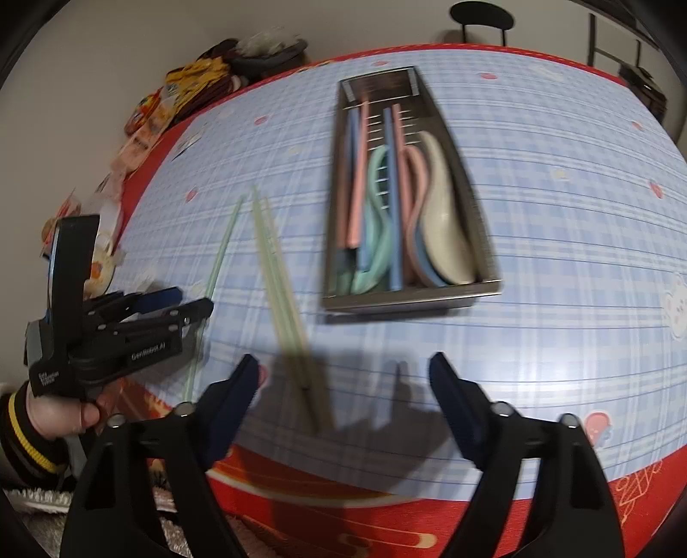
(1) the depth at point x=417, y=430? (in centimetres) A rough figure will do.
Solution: 14 centimetres
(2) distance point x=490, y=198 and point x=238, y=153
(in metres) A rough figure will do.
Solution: 0.33 metres
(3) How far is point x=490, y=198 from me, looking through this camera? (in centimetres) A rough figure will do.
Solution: 18 centimetres
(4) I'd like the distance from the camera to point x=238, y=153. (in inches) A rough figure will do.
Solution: 13 inches
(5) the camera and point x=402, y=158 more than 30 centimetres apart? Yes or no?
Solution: no
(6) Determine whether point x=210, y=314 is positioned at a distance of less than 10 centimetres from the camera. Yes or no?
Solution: no
